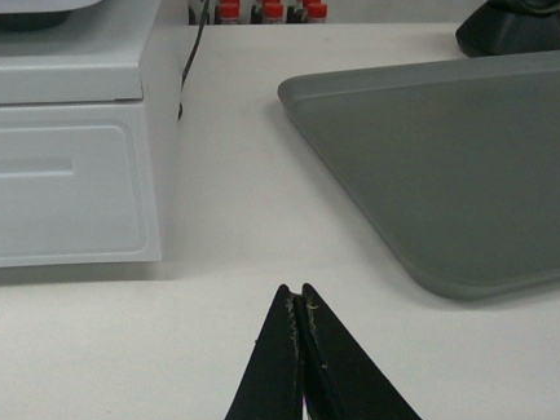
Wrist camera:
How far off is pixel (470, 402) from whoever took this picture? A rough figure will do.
8 inches
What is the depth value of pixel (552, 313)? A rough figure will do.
10 inches
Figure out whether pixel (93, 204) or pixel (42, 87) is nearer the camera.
pixel (42, 87)
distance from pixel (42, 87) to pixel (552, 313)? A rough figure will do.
9 inches
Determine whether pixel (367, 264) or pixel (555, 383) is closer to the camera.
pixel (555, 383)
